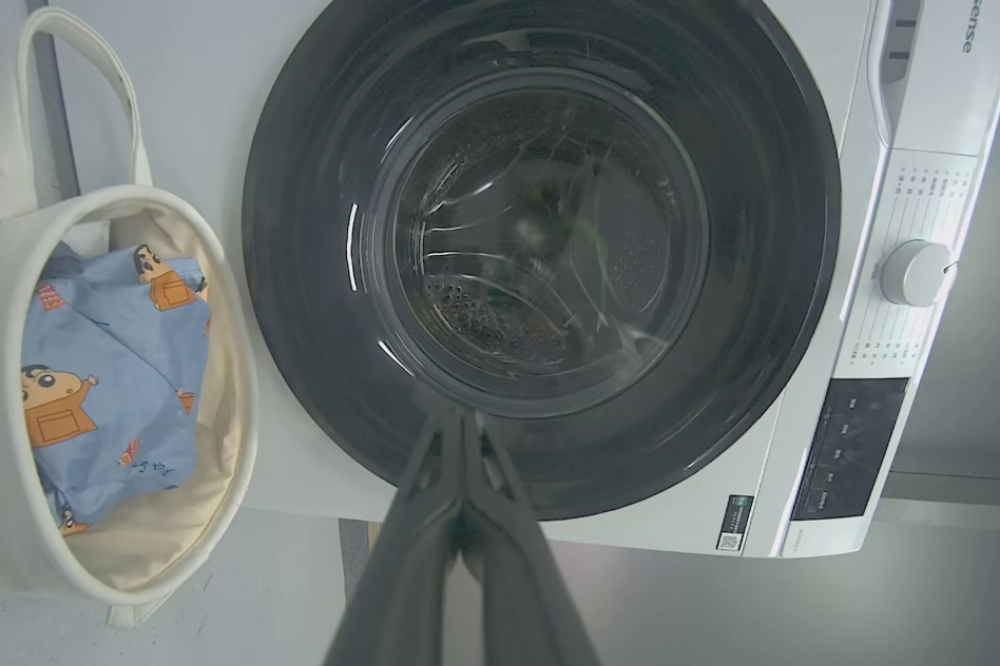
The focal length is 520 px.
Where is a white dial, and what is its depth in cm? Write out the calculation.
Position in the image: (914, 273)
Opposite edges: (900, 303), (923, 239)
Size in the image = √((923 - 900)² + (303 - 239)²) = 68 px
Physical size ≈ 5.7 cm
Depth = focal length · physical size / size in the image = 520 · 5.7 / 68 = 43.6 cm
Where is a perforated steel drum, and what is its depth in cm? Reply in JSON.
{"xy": [541, 253], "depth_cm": 49.3}
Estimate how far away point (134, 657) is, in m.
0.69
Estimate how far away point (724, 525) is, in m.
0.54
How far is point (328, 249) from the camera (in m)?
0.47
